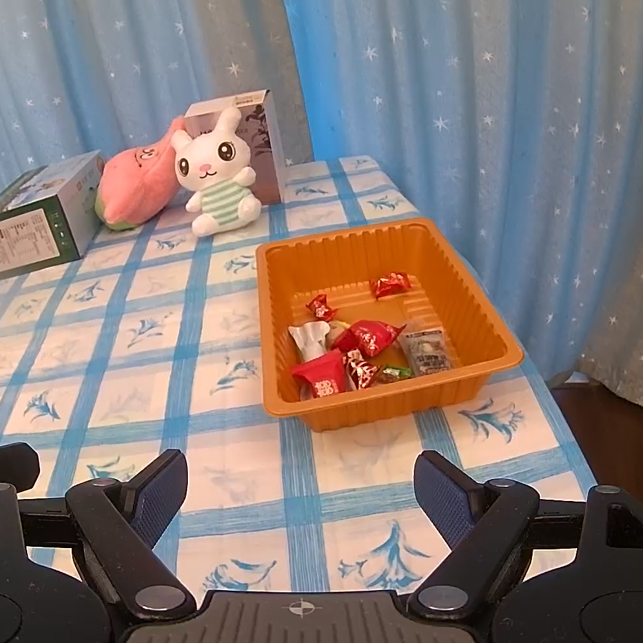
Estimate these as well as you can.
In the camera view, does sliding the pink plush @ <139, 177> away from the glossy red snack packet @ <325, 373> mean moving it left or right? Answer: left
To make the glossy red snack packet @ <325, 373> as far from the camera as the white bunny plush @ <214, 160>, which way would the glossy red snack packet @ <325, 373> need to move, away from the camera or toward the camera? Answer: away from the camera
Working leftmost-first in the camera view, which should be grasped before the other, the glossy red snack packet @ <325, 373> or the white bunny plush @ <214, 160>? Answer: the white bunny plush
